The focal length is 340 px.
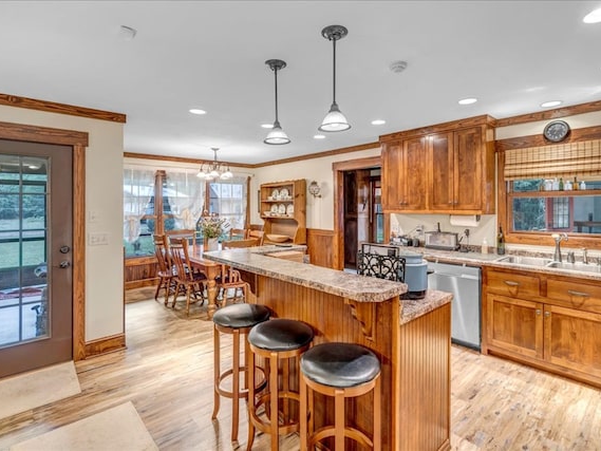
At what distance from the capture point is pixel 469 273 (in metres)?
3.30

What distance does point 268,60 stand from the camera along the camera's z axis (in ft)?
7.36

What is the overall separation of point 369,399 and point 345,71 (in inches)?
83.5

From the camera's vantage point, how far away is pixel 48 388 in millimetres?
2802

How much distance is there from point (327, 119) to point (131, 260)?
17.0ft

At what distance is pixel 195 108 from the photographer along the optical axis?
11.0 ft

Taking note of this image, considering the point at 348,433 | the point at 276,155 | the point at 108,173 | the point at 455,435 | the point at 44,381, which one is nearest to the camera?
the point at 348,433

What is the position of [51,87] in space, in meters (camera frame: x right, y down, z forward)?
(-2.00, -1.12, 2.79)

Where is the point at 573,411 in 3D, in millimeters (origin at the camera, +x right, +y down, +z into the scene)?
(1979, 1348, 2349)

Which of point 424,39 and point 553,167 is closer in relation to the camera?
point 424,39

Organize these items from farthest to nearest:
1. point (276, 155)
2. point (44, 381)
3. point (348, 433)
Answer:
point (276, 155) > point (44, 381) > point (348, 433)

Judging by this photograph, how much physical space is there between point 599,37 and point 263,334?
2578 millimetres

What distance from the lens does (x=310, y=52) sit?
6.94 ft

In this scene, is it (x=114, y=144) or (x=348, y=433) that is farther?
(x=114, y=144)

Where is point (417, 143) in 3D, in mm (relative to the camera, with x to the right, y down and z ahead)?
(1436, -1006, 4034)

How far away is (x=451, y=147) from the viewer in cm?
371

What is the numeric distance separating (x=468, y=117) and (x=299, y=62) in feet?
7.24

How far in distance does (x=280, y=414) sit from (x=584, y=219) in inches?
131

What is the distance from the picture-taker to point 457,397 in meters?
2.56

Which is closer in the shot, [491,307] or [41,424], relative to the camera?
[41,424]

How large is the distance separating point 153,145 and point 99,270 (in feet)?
8.29

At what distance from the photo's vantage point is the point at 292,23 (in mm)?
1797

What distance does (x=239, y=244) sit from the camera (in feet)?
15.6
